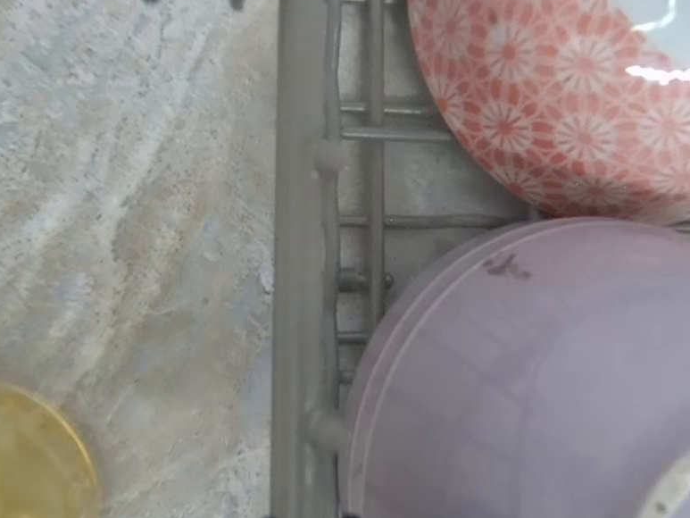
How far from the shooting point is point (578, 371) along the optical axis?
10.4cm

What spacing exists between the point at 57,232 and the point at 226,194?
0.147 ft

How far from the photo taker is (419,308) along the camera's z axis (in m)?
0.13

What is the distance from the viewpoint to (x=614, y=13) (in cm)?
11.9

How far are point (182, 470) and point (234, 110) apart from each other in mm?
89

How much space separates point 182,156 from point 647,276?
0.366 ft

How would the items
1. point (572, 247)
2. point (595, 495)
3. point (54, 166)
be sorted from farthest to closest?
point (54, 166) → point (572, 247) → point (595, 495)

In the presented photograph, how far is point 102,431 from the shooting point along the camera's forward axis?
15.4cm

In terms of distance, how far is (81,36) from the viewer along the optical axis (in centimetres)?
15.3

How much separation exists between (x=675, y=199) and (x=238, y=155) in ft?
0.35

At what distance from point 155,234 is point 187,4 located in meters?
0.06

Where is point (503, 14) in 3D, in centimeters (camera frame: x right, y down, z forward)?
(3.4, -5.0, 12.9)

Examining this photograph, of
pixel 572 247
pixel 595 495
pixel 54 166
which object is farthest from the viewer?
pixel 54 166

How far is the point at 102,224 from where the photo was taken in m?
0.15

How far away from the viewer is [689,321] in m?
0.11

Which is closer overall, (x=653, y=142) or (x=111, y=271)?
(x=653, y=142)

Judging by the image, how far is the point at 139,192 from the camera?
15.5 cm

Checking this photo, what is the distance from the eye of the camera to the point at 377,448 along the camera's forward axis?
118 mm

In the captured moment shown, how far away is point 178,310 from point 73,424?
3.7 centimetres

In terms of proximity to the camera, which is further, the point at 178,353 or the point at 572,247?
the point at 178,353

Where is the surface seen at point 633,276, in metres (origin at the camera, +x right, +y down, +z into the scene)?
(0.051, 0.002, 0.112)

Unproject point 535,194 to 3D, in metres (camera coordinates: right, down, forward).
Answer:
(0.047, -0.016, 0.154)

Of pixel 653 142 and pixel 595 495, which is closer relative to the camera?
pixel 595 495
